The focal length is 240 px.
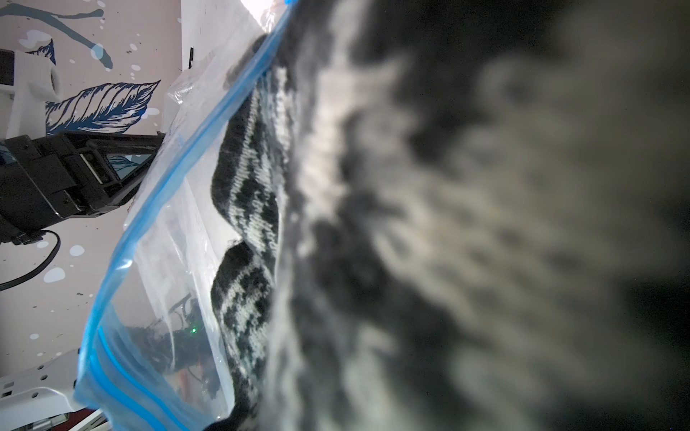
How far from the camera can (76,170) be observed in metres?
0.210

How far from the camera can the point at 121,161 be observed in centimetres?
24.5

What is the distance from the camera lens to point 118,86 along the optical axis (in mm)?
535

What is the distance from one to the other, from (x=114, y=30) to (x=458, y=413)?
0.799 metres

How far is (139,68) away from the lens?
55.0 cm

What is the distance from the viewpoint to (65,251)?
539 millimetres

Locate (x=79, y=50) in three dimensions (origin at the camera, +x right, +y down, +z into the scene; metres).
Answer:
(-0.538, -0.307, 0.490)

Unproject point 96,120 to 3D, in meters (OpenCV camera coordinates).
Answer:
(-0.542, -0.188, 0.525)

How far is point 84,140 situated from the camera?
0.216 m

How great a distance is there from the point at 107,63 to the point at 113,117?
104 millimetres

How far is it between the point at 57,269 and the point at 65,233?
0.079 m

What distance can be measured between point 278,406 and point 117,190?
0.264 metres

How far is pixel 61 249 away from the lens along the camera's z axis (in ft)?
1.751

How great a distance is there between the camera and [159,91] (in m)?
0.581

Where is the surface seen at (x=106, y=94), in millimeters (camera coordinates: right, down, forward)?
(-520, -242, 526)

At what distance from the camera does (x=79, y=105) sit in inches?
19.92
